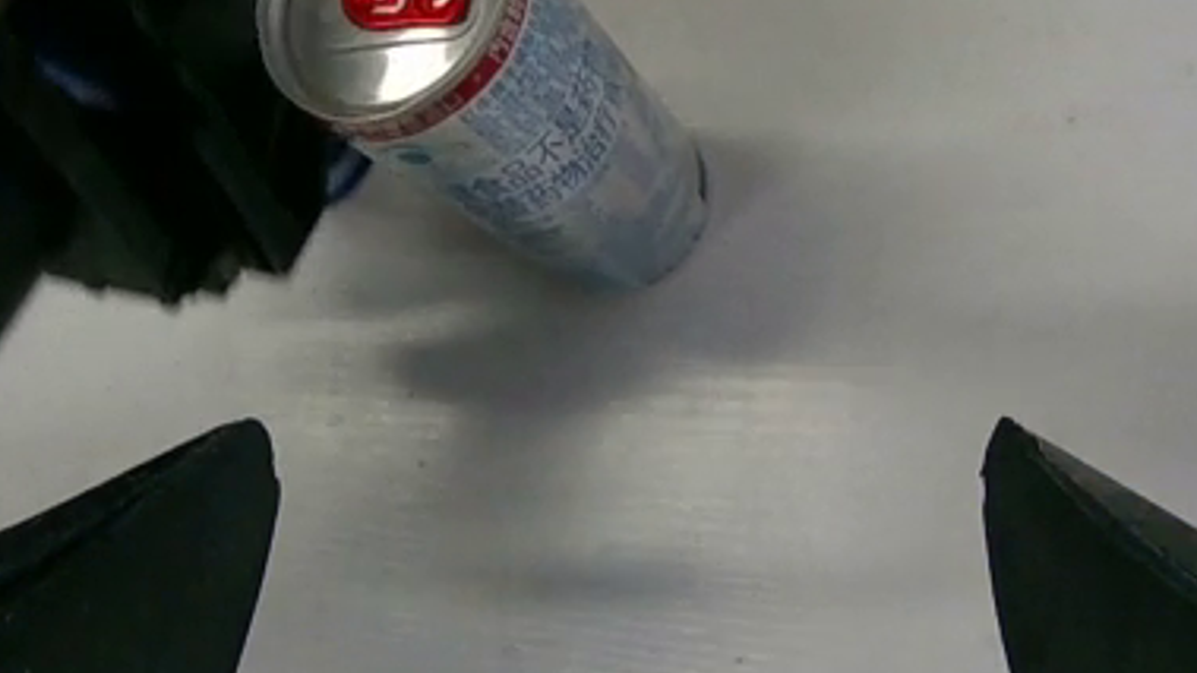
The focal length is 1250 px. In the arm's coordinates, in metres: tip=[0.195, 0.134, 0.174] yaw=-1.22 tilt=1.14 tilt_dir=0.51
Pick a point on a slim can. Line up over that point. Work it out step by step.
Slim can: at (421, 26)
Spot straight below the gripper: (880, 534)
Offset right in the image ≈ -0.054 m
Offset up in the image ≈ 0.083 m
Image right, in the arm's axes = (cos(yaw), sin(yaw)) = (cos(-1.22), sin(-1.22)) = (0.344, -0.939)
Image up, in the arm's axes = (-sin(yaw), cos(yaw)) = (0.939, 0.344)
Move = offset right × image right + offset up × image up = -0.054 × (0.344, -0.939) + 0.083 × (0.939, 0.344) = (0.059, 0.079) m
Goal = tip + move = (0.195, 0.134) + (0.059, 0.079) = (0.254, 0.213) m
Distance to move = √(0.059² + 0.079²) = 0.099 m
Lined up before moving (within 0.02 m)? 0.099 ≥ 0.02, so no
